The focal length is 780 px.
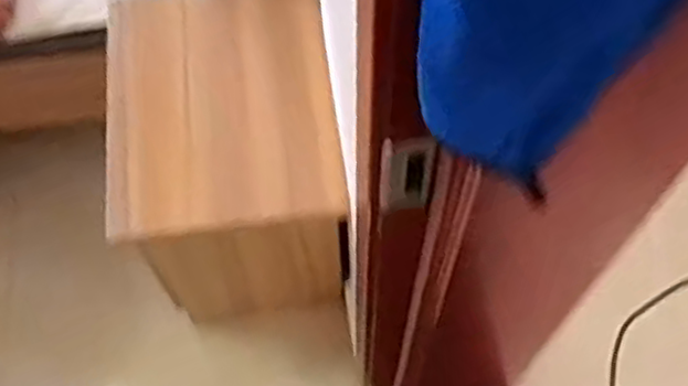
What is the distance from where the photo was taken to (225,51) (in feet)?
3.908

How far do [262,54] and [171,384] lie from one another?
68.8cm

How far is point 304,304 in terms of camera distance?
1.431 meters

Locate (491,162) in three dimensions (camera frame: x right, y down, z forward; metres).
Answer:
(0.088, -0.018, 0.459)

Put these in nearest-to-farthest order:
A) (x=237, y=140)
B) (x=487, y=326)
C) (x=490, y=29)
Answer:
(x=490, y=29) < (x=237, y=140) < (x=487, y=326)

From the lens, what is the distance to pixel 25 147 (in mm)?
1526

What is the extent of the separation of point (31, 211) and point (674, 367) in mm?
1211

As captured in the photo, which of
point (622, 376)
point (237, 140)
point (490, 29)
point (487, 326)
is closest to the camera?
point (490, 29)

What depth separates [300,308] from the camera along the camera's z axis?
144.1 cm

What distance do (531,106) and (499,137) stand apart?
27 mm

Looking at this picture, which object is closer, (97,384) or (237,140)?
(237,140)

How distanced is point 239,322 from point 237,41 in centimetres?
55.6

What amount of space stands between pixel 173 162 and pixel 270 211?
0.162m

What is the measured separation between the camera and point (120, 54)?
3.887ft

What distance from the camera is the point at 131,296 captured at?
5.141 feet

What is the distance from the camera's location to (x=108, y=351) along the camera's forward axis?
150.0 cm

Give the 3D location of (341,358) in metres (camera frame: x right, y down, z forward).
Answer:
(-0.004, 0.306, 1.431)

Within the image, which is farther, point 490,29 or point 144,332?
point 144,332

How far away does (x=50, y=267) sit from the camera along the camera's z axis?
1505 mm

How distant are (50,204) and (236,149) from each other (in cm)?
60.7

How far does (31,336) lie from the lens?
1.428 metres

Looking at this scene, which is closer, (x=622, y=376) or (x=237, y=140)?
(x=622, y=376)

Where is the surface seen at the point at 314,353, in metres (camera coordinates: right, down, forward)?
(-0.055, 0.298, 1.442)
